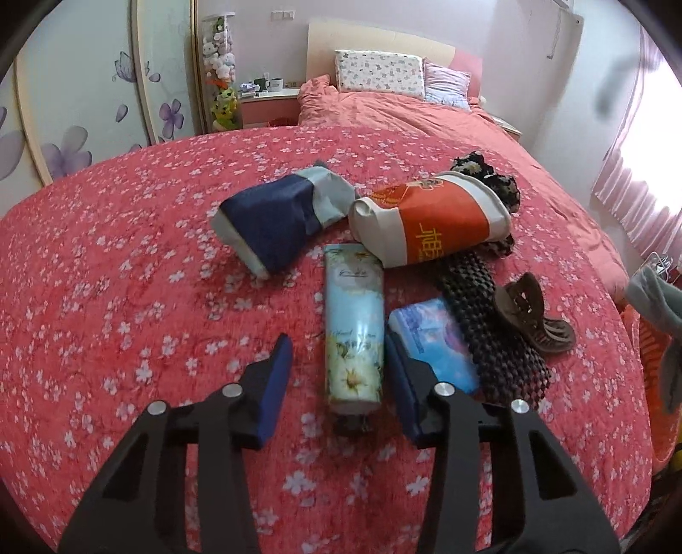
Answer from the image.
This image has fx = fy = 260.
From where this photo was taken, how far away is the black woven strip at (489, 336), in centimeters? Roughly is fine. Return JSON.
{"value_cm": 11}
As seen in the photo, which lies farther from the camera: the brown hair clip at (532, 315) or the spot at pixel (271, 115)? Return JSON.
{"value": "spot at pixel (271, 115)"}
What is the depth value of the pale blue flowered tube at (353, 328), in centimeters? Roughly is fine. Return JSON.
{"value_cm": 12}
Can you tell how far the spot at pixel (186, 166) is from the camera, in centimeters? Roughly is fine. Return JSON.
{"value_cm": 24}
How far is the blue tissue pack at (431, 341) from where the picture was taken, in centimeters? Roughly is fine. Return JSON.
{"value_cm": 11}
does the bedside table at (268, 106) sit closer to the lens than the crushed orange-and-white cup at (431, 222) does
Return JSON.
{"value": false}
